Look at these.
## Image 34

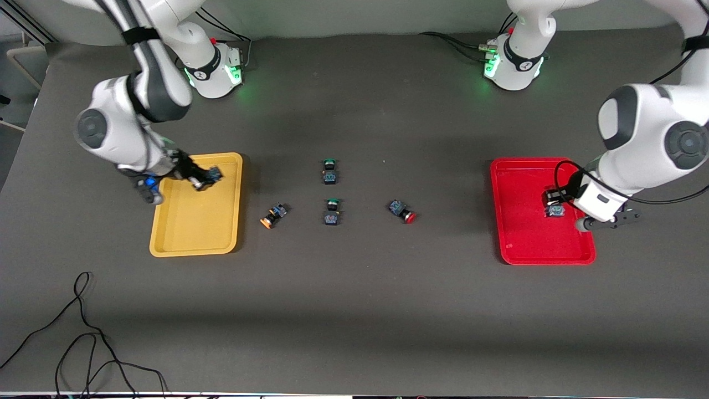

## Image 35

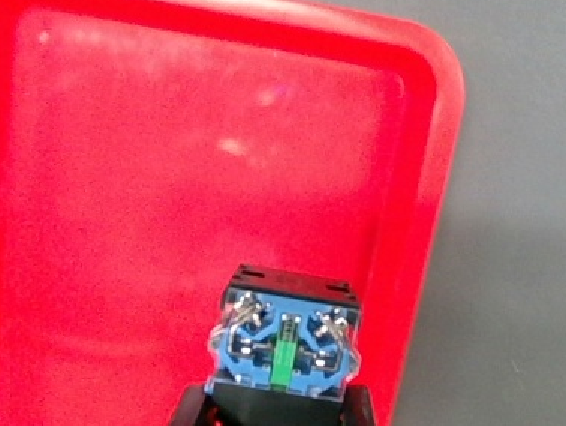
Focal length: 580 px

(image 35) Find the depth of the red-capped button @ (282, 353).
144 mm

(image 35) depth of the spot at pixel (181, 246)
344 mm

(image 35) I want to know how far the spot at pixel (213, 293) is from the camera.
351 mm

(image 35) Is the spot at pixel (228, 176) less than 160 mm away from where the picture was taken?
no

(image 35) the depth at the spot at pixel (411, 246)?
321 mm

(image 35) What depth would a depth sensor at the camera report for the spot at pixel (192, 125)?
327 mm

